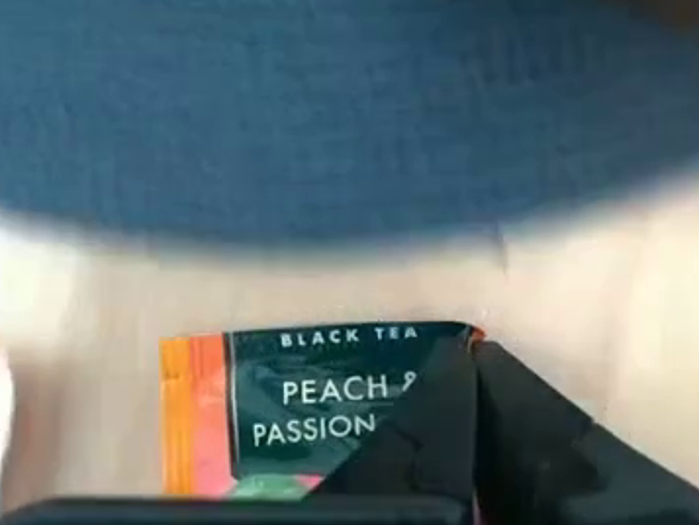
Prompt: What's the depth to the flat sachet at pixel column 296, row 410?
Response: It's about 10 cm away.

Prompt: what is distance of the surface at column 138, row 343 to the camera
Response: I'd say 11 cm.

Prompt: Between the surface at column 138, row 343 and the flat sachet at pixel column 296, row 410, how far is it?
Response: ~3 cm

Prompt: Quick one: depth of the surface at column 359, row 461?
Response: Roughly 7 cm.

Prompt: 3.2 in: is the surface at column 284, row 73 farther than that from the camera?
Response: yes

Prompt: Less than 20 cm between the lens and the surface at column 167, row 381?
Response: yes

